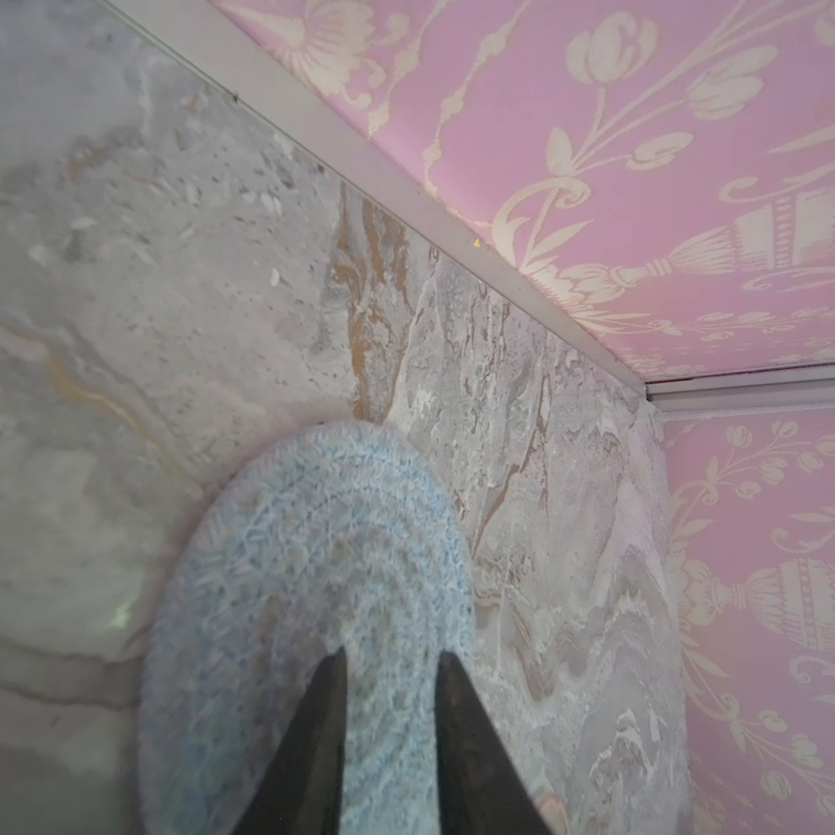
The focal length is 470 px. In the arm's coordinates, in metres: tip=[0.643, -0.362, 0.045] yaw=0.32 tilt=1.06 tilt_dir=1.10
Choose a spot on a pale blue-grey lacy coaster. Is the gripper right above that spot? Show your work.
Pale blue-grey lacy coaster: pixel (308, 572)
Going straight down, the gripper lands at: (307, 658)
Offset right in the image ~ -0.005 m
Offset up in the image ~ 0.019 m
Image right, in the arm's axes = (cos(yaw), sin(yaw)) = (cos(0.32), sin(0.32)) = (0.949, 0.315)
Image up, in the arm's axes = (-sin(yaw), cos(yaw)) = (-0.315, 0.949)
Move = offset right * image right + offset up * image up = -0.005 * (0.949, 0.315) + 0.019 * (-0.315, 0.949) = (-0.011, 0.016) m
Goal = tip + move = (0.643, -0.362) + (-0.011, 0.016) = (0.632, -0.346) m
Length of the move = sqrt((-0.011)**2 + 0.016**2) = 0.019 m
Lined up (within 0.02 m)? 0.019 < 0.02, so yes
